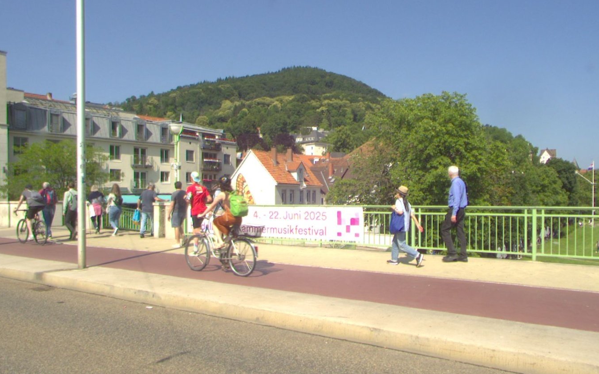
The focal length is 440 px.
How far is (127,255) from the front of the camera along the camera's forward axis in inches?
396

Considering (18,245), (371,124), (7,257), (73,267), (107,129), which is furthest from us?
(107,129)

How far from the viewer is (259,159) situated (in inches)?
2045

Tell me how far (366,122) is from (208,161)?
118 feet

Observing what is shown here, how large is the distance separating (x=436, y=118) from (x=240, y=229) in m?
29.2

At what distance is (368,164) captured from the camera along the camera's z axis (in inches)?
1336

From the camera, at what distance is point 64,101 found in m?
63.1

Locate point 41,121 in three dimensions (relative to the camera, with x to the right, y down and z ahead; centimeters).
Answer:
(-2637, -644, 4578)

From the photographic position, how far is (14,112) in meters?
43.8

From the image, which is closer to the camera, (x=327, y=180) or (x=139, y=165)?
(x=139, y=165)

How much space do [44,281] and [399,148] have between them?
29666 millimetres

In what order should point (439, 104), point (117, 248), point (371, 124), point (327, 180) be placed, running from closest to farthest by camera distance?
point (117, 248), point (439, 104), point (371, 124), point (327, 180)

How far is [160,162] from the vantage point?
54965mm

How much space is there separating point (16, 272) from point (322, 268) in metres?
6.03

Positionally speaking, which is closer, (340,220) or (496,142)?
(340,220)

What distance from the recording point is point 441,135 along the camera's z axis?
28.5 meters

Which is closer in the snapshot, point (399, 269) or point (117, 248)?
point (399, 269)

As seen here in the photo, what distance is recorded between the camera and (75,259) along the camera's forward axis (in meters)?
9.62

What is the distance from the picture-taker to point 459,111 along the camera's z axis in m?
31.5

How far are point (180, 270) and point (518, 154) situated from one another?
190 feet

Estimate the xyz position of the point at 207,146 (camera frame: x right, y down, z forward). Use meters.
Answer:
(-12.33, -5.19, 59.37)

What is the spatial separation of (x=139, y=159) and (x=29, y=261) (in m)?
45.7

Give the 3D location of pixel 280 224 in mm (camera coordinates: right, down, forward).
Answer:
(-511, 990, 11798)
